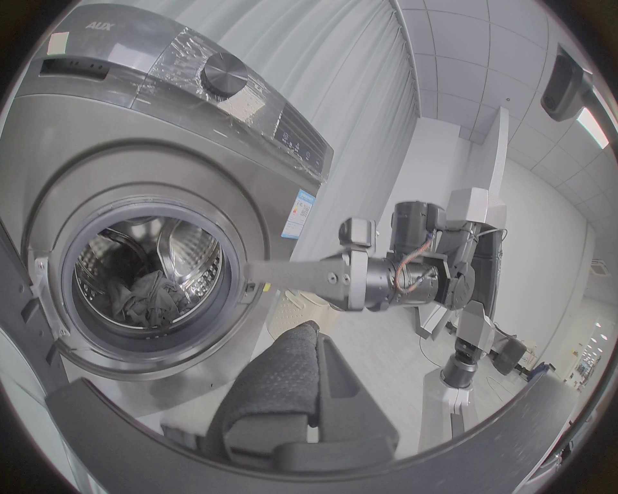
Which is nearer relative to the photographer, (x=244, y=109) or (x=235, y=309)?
(x=244, y=109)

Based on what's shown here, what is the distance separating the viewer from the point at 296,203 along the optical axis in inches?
13.99

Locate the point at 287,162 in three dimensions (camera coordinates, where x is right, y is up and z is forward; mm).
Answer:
(-37, 150, 280)

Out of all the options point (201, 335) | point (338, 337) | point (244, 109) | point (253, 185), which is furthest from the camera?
point (338, 337)

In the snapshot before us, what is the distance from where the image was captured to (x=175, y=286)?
39.0cm

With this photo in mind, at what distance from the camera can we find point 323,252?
152.4 centimetres

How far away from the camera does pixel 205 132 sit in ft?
0.53

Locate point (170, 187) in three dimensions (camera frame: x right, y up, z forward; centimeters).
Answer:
(-17.8, 7.6, 17.1)

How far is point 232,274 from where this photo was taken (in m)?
0.31

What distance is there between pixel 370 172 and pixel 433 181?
124.3cm

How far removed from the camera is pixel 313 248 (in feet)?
4.43

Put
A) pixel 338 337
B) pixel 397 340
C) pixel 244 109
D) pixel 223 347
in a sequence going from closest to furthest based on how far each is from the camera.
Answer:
pixel 244 109
pixel 223 347
pixel 338 337
pixel 397 340

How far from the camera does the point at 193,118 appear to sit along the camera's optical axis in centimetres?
14.0

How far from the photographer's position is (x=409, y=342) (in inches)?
50.11

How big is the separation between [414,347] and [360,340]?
0.64 meters

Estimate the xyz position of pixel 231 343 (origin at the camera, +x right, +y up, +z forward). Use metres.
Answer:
(-0.212, -0.268, 0.394)

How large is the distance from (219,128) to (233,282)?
27.5cm

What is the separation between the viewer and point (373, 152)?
1.37 meters

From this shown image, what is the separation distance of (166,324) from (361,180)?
63.29 inches

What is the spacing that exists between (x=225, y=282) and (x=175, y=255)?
10.75 inches

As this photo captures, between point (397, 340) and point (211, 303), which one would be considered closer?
point (211, 303)

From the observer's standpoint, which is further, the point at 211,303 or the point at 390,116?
the point at 390,116

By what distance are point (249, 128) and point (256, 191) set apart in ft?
0.33
